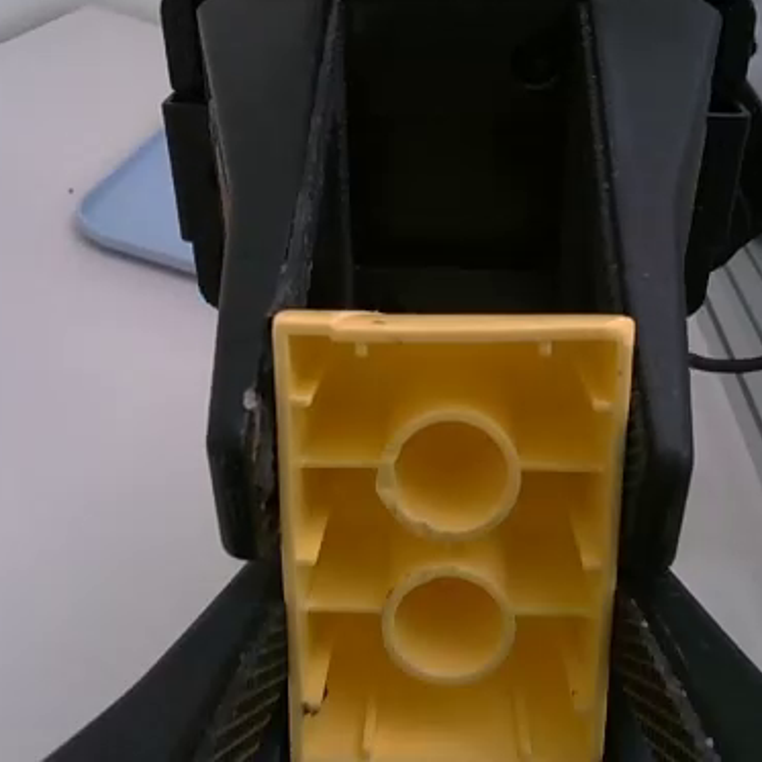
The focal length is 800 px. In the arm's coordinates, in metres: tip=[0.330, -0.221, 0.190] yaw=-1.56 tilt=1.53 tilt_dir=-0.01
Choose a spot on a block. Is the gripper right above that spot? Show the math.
Block: at (454, 540)
Where the gripper would land: (448, 569)
Gap right in the picture ≈ -0.004 m
Gap up in the picture ≈ -0.013 m (as if seen from straight overhead; perspective puts the point's pixel above the landing spot)
Picture right, in the arm's axes = (cos(yaw), sin(yaw)) = (cos(-1.56), sin(-1.56)) = (0.011, -1.000)
Picture up, in the arm's axes = (-sin(yaw), cos(yaw)) = (1.000, 0.011)
Move = gap right × picture right + gap up × picture up = -0.004 × (0.011, -1.000) + (-0.013) × (1.000, 0.011) = (-0.013, 0.004) m
Target = tip + move = (0.330, -0.221) + (-0.013, 0.004) = (0.317, -0.217) m
Length of the move = √((-0.013)² + 0.004²) = 0.014 m
Lined up (within 0.02 m)? 0.014 < 0.02, so yes
